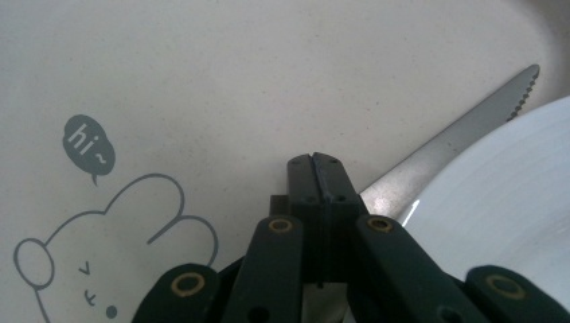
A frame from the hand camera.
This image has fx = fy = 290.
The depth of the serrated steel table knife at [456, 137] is 11.3 centimetres.
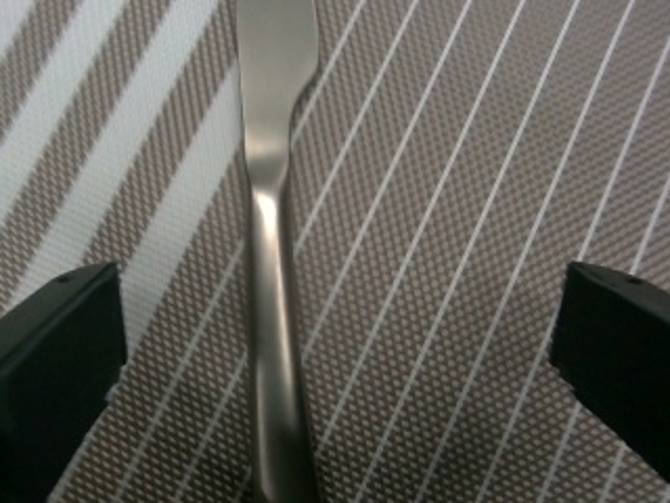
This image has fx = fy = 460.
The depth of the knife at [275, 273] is 10.9 centimetres.
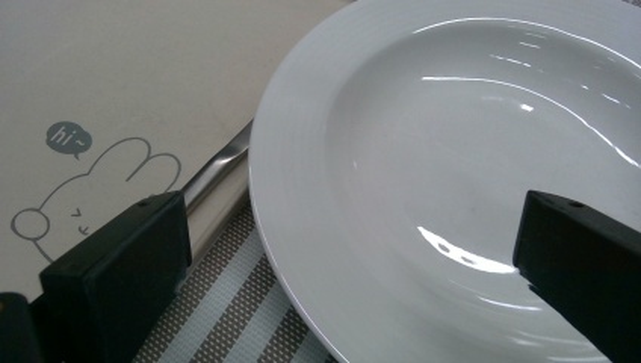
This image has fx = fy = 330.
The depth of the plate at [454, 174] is 15.4 centimetres.
